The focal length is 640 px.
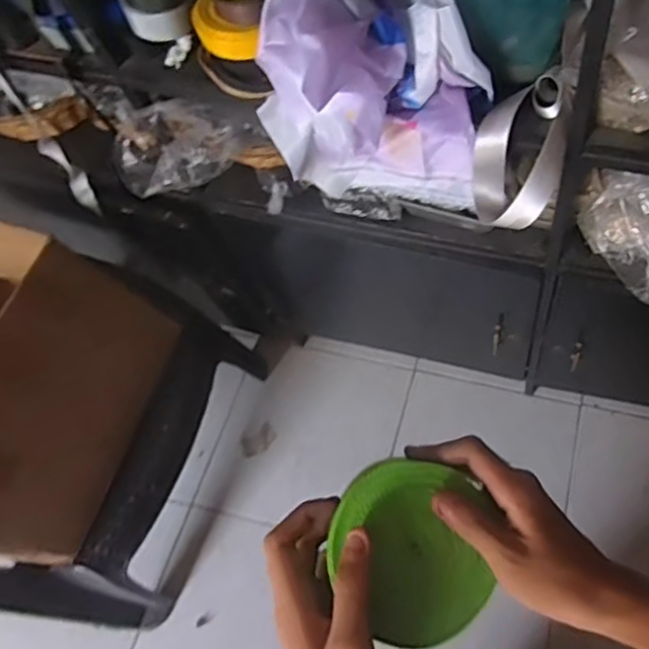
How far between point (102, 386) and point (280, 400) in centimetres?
50.7

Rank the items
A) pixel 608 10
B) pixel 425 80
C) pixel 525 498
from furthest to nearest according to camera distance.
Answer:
pixel 425 80, pixel 608 10, pixel 525 498

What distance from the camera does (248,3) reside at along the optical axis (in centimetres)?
66.5

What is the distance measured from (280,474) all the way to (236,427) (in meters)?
0.149

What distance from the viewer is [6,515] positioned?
1.094m

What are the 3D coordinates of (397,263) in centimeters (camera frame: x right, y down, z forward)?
(18.2, -14.9, 150.4)

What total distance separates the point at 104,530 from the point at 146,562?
261mm

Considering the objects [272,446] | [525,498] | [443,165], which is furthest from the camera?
[272,446]

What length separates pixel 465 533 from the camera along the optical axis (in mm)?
384

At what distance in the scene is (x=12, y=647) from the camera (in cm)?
156.3

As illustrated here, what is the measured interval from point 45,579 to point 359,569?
98.6 cm

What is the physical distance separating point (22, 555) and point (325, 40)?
3.051 ft

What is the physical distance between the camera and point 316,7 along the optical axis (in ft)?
2.050

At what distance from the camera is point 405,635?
0.387m

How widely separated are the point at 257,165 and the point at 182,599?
0.938 meters

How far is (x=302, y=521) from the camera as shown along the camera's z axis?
1.355 ft

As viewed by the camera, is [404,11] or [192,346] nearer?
[404,11]

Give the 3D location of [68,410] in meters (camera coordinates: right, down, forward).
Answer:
(-0.378, 0.122, 1.129)

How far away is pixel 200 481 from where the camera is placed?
1.553m

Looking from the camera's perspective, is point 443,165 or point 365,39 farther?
point 443,165

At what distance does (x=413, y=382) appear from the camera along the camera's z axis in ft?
4.994

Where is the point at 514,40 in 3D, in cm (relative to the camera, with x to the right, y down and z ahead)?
(20.2, -30.5, 62.7)

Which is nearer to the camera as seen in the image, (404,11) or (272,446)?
(404,11)
